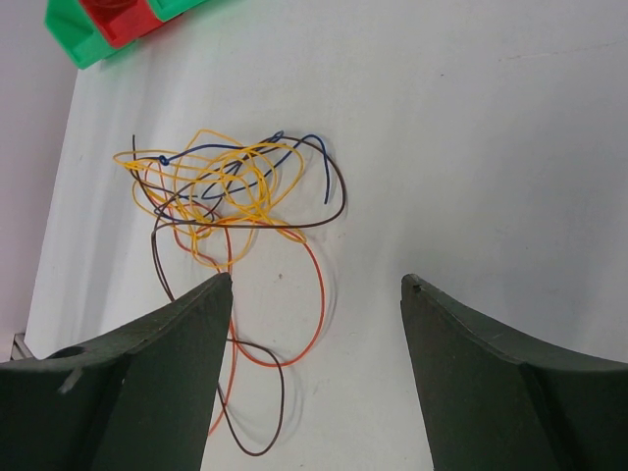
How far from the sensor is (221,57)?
1.211 feet

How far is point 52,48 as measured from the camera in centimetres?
65.3

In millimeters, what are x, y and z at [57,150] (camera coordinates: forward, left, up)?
(680, 467, 156)

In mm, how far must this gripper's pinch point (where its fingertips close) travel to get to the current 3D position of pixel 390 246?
89

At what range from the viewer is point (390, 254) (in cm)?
22.6

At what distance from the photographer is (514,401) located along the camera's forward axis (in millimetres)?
63

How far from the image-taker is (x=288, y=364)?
26.5cm

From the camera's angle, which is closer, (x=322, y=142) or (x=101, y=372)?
(x=101, y=372)

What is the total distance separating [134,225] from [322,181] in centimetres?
27.5

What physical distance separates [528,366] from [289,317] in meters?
0.217

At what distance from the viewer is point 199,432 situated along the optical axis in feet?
0.360

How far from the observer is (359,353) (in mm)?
231

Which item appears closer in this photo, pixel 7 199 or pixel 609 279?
pixel 609 279

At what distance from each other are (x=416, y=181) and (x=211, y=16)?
0.307 m

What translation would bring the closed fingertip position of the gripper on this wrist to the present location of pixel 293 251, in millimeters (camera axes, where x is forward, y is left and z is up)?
(126, 16, 7)

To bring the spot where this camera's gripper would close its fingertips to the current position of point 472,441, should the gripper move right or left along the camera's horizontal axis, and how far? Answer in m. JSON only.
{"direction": "right", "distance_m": 0.034}

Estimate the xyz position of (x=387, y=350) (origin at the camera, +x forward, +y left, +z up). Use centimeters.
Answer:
(22.0, -3.9, -6.5)

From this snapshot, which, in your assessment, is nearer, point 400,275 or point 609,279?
point 609,279

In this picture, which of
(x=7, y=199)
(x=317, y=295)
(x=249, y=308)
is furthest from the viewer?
(x=7, y=199)

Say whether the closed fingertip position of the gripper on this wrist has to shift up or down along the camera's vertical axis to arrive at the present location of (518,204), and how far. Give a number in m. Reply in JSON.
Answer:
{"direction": "up", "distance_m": 0.033}

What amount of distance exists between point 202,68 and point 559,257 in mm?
362

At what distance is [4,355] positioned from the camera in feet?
2.215

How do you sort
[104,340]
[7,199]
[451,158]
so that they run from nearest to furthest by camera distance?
[104,340] → [451,158] → [7,199]

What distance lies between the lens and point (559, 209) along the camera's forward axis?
0.173 meters

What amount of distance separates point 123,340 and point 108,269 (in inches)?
17.47

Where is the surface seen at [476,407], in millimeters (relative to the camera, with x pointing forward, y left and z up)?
(79, -33, -35)

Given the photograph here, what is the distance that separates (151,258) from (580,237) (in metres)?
0.377
